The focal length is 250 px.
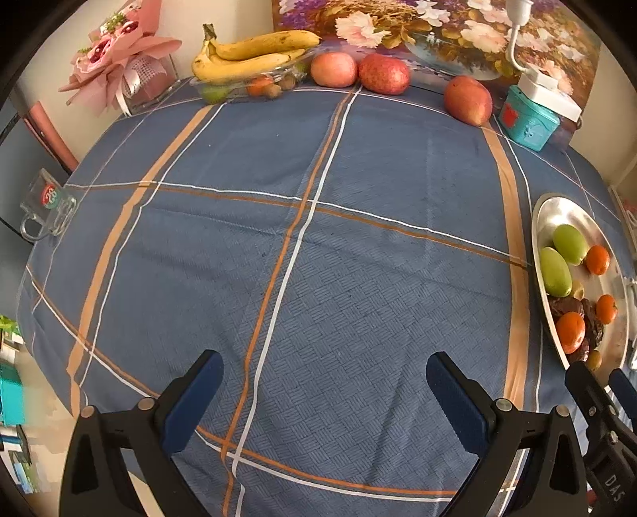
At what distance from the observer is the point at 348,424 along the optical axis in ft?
0.473

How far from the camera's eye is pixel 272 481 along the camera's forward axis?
0.420 feet

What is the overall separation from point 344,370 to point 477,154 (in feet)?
0.932

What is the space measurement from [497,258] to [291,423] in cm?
22.0

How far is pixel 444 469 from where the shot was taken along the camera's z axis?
12.4 centimetres

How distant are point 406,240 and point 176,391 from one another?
0.187 m

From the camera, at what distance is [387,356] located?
0.527ft

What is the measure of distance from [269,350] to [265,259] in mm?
72

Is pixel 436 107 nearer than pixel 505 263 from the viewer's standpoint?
No

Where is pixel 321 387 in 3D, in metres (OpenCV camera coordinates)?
(0.000, 0.074, 0.155)

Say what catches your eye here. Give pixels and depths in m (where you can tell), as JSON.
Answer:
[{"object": "glass mug", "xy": [45, 207]}, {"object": "round metal plate", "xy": [557, 207]}, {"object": "teal box", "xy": [529, 119]}, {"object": "pink bouquet", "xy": [119, 67]}, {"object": "blue checked tablecloth", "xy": [318, 238], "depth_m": 0.196}]

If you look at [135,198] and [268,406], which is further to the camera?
[135,198]

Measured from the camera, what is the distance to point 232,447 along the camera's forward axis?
0.453 ft

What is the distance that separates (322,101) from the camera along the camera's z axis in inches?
10.75

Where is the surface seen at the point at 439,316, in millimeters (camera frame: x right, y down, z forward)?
(89, 28, 169)

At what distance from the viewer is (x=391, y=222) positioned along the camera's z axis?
0.653ft

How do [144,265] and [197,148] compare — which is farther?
[197,148]

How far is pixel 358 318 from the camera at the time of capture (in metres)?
0.171
